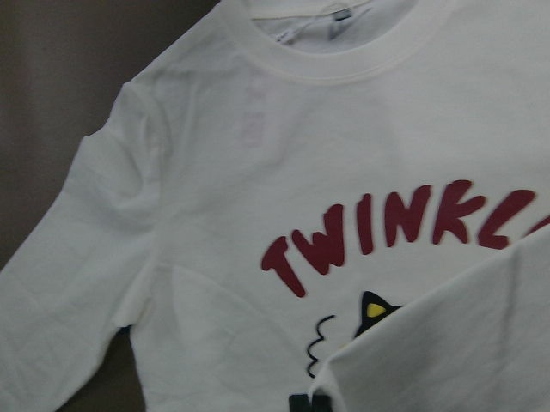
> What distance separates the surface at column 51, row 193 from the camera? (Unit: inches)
15.4 inches.
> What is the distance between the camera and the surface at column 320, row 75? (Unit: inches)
12.6 inches.
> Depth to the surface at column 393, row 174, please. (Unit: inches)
11.8 inches.
